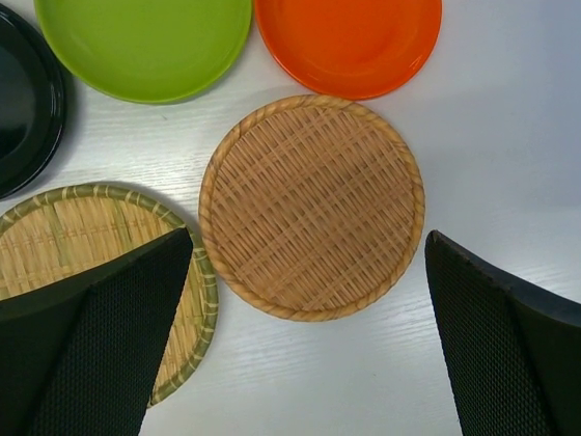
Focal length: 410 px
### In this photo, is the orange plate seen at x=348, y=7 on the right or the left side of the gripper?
right

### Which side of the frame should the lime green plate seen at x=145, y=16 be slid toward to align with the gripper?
right

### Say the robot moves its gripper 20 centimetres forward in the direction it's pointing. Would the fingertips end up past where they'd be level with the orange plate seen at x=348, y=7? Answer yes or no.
no

